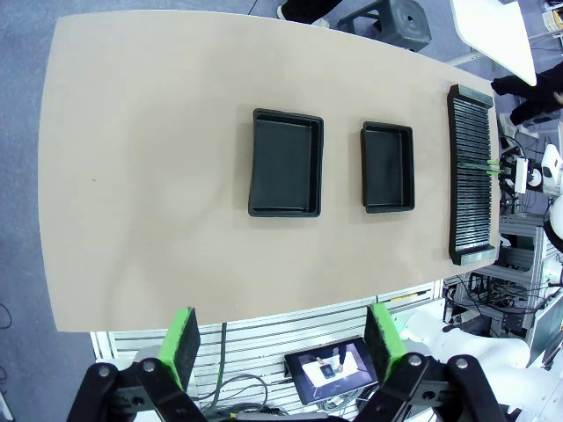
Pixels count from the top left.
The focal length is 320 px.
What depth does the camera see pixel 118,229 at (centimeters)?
about 49 centimeters

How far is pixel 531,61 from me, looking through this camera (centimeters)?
about 98 centimeters

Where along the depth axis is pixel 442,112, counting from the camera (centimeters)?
about 73 centimeters

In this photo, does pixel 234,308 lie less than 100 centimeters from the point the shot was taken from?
yes

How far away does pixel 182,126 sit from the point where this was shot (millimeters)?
about 519 millimeters

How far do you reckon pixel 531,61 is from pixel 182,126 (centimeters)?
about 148 centimeters

